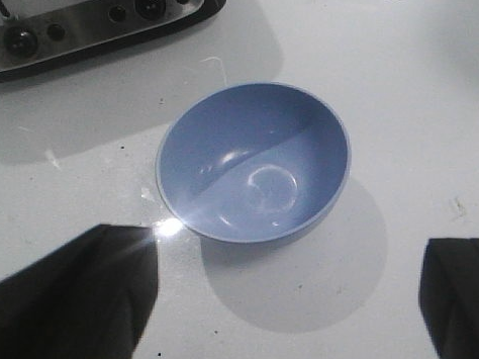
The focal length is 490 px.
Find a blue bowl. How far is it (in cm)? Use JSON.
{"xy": [253, 162], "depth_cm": 39.5}
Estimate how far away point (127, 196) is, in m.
0.392
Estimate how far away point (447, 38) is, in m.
0.469
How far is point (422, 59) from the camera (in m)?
0.457
